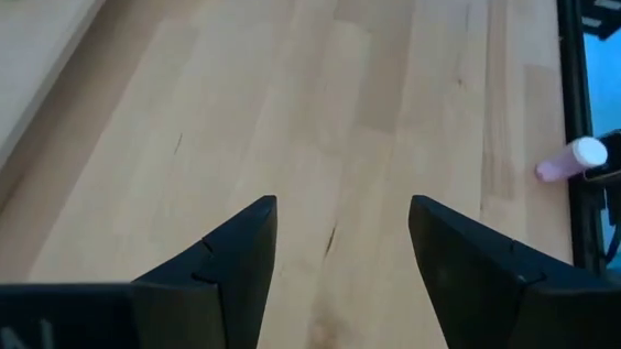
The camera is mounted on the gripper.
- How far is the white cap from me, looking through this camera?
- about 0.316 m
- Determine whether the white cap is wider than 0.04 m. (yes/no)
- no
